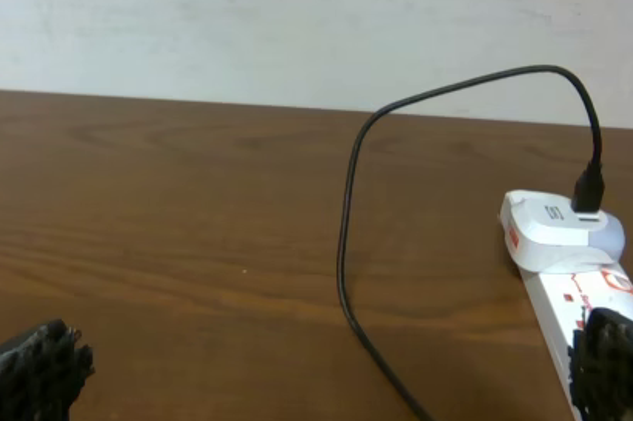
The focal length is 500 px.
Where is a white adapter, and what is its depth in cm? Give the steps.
Location: (565, 244)
Endpoints: (537, 316), (629, 280)
Span in the image = √((629 - 537)² + (316 - 280)²) = 99 px
Physical span ≈ 6.8 cm
Depth = focal length × physical span / span in the image = 500 × 6.8 / 99 = 34.3 cm
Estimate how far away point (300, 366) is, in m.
0.29
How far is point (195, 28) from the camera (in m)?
0.59
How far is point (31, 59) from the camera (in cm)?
63.1
